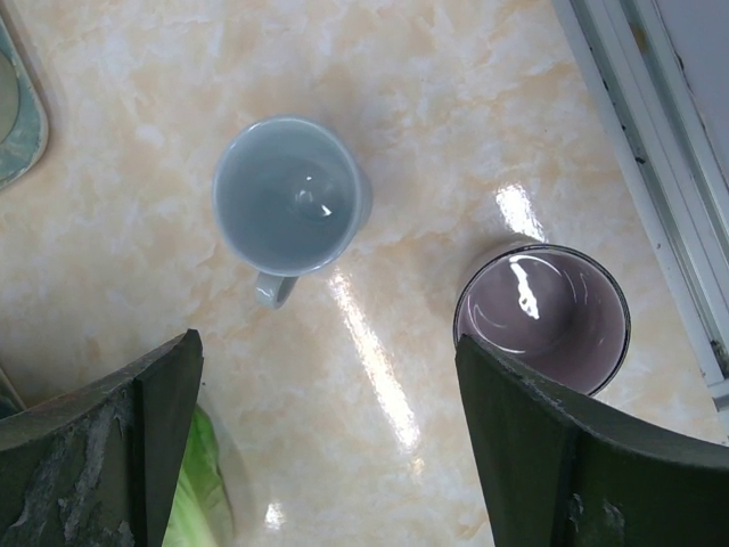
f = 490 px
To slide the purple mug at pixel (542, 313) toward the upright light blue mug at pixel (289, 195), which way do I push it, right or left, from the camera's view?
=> left
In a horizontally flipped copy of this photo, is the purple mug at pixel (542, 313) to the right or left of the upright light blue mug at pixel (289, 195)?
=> left
